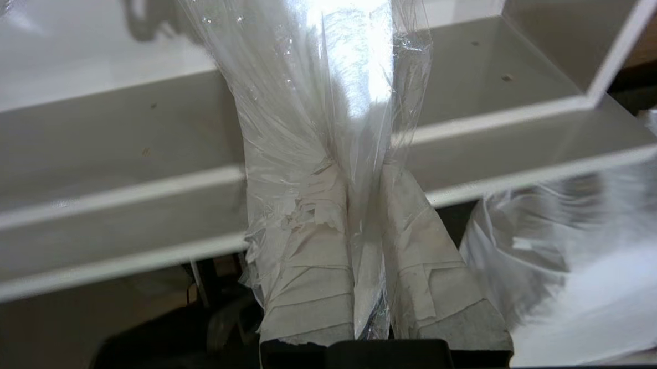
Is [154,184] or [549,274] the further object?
[549,274]

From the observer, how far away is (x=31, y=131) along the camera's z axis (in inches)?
13.61

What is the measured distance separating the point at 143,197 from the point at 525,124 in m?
0.317

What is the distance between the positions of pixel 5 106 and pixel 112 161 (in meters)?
0.162

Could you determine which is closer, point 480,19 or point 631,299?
point 480,19

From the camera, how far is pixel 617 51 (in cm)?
26.4

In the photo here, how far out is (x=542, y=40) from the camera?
1.080ft

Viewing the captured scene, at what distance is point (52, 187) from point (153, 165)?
0.284ft

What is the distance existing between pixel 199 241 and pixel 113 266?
65 mm

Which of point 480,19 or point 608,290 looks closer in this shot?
point 480,19

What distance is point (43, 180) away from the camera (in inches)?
11.94

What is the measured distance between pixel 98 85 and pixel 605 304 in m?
0.879

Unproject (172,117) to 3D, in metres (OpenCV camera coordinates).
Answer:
(-0.146, -0.063, 0.336)

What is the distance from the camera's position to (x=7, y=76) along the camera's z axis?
338 mm

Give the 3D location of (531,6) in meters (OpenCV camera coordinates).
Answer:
(0.195, -0.171, 0.340)

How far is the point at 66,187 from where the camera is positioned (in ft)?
0.971

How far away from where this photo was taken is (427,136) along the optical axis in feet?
0.951

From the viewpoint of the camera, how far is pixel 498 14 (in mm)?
378

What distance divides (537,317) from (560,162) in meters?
0.609

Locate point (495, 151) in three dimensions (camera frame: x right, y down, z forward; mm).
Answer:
(131, -25, 277)

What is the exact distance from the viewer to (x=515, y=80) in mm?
312
